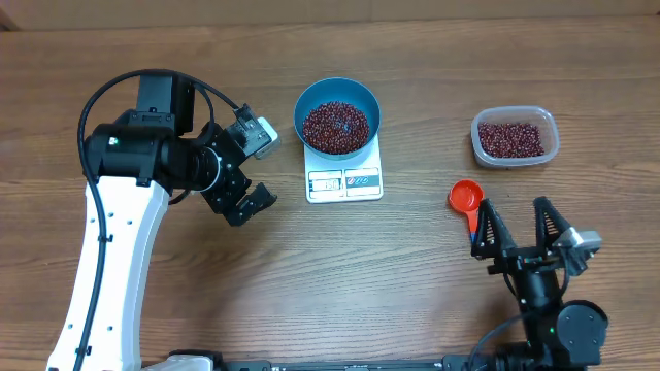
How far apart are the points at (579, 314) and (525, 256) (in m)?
0.098
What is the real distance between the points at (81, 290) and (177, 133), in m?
0.213
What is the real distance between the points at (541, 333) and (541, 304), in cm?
4.3
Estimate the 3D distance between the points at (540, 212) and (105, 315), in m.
0.586
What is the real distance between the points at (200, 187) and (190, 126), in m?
0.077
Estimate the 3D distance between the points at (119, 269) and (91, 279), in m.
0.024
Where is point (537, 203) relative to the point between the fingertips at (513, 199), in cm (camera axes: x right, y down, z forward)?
4.4, 0.7, 1.8
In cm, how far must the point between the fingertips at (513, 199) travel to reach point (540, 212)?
5.3
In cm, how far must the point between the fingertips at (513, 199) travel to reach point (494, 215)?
6.1
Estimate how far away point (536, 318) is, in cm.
61.2
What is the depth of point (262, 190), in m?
0.609
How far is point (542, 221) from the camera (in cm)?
69.6
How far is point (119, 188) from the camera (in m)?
0.430
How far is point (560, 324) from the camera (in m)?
0.536
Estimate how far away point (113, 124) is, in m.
0.461
